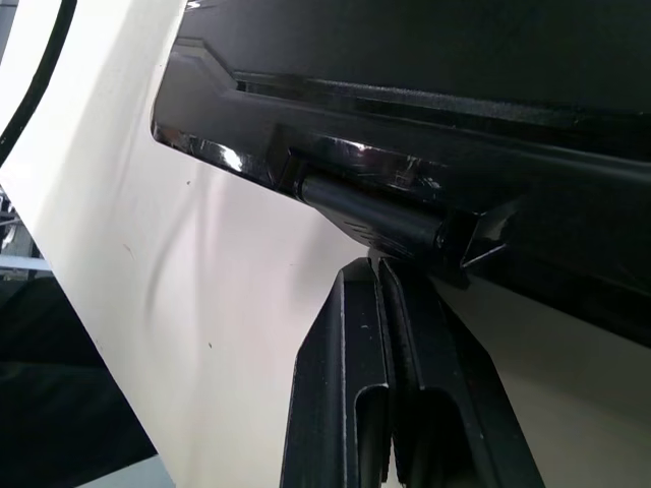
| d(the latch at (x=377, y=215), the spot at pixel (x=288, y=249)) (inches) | 2.3 |
